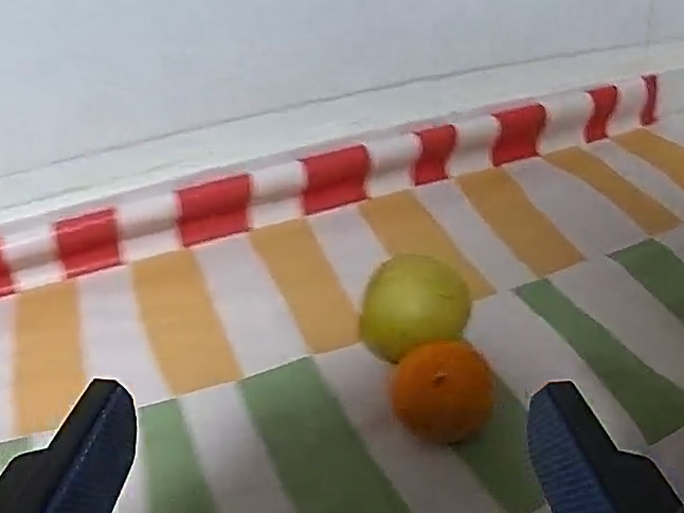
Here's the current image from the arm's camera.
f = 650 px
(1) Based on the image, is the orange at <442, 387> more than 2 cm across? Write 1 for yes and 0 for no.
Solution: 1
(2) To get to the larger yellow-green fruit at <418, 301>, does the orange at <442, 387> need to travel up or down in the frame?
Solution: up
